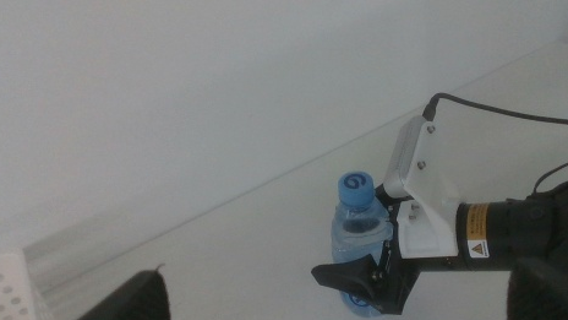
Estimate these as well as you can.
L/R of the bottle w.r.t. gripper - Right
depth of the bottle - 48.3 centimeters
